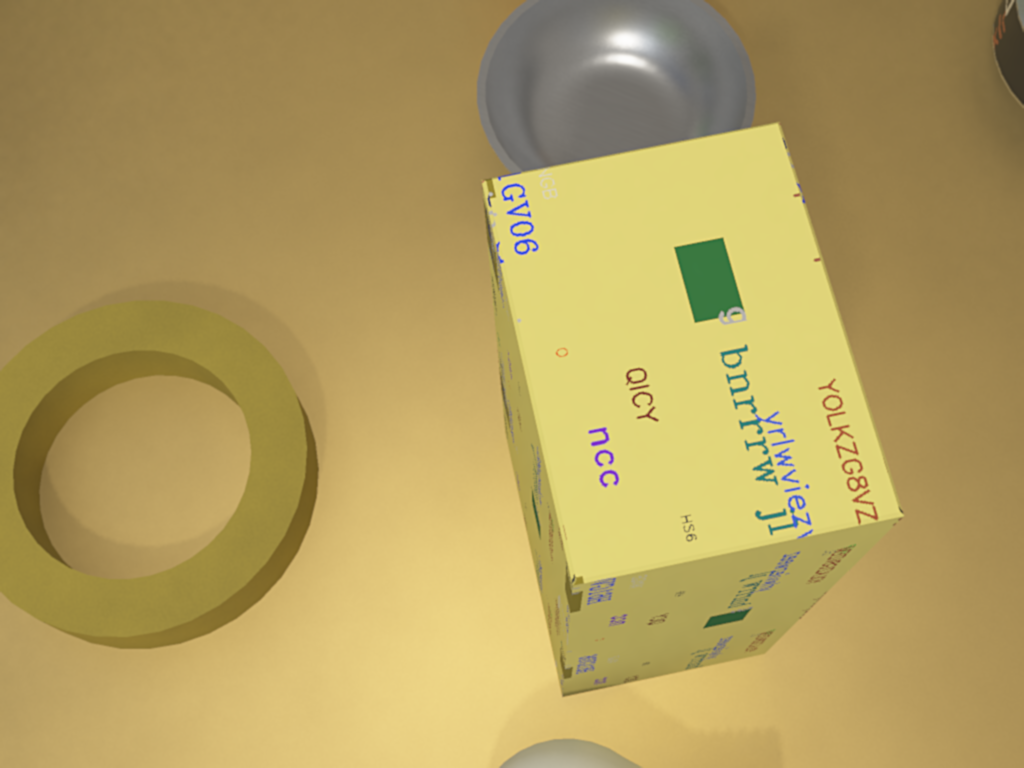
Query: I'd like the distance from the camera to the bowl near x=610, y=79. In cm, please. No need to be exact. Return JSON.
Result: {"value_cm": 50}
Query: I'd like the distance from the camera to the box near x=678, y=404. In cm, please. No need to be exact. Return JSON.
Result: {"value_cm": 27}
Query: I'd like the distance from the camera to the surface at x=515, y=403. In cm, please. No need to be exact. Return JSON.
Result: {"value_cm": 34}
